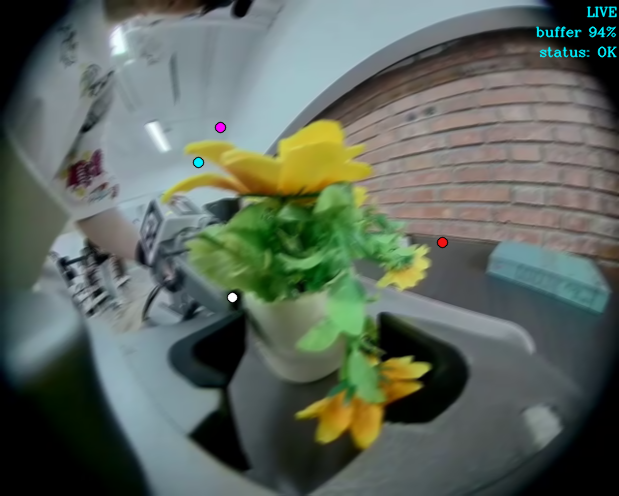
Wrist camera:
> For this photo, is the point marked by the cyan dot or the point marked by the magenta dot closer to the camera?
The point marked by the magenta dot is closer.
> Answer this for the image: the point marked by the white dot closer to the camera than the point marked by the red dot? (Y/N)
Y
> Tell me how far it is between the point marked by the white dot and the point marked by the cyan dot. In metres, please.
Just about 4.694m.
